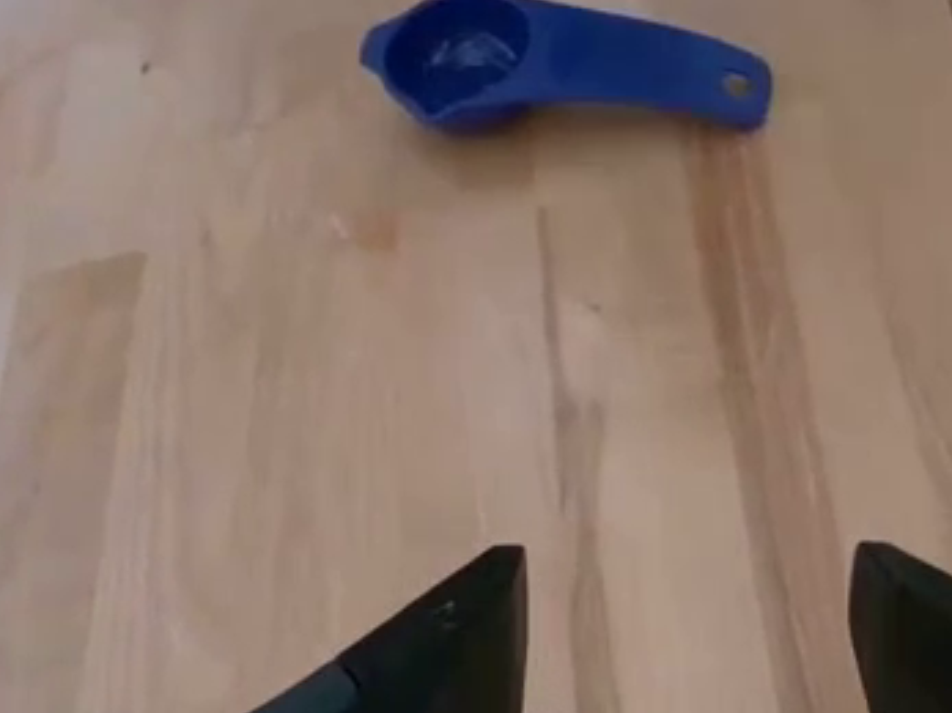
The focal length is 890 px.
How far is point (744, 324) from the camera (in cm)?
24.7
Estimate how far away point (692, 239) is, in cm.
26.2
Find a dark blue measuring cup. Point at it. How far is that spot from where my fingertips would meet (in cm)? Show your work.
Where the fingertips would meet: at (692, 600), depth ≈ 11.0 cm
Dark blue measuring cup: at (484, 53), depth ≈ 28.7 cm
Forward = object depth − fingertip depth = 28.7 − 11.0 = 17.7 cm
Right of the fingertips ≈ -5.1 cm
Down from the fingertips ≈ -14.6 cm
Distance = √(forward² + right² + down²) = √(17.7² + (-5.1)² + (-14.6)²) = 23.5 cm
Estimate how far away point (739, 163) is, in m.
0.271
